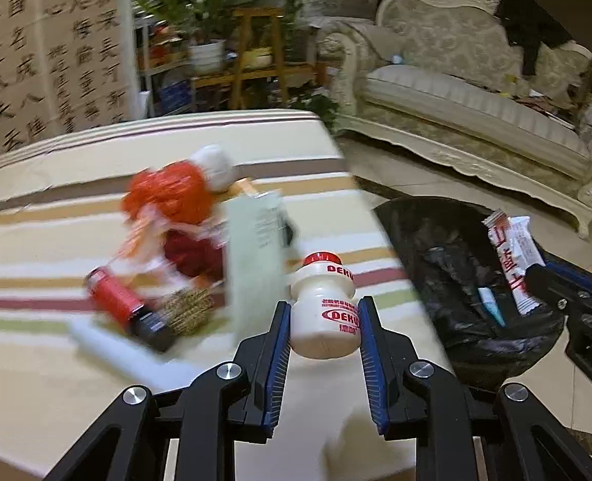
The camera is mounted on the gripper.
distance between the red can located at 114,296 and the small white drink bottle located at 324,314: 130 millimeters
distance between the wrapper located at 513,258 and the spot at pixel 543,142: 1444 millimeters
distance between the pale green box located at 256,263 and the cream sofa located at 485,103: 1527 millimeters
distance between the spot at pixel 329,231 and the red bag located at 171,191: 122 millimeters
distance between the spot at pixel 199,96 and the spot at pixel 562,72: 2165 millimeters
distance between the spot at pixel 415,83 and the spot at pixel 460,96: 234 millimeters
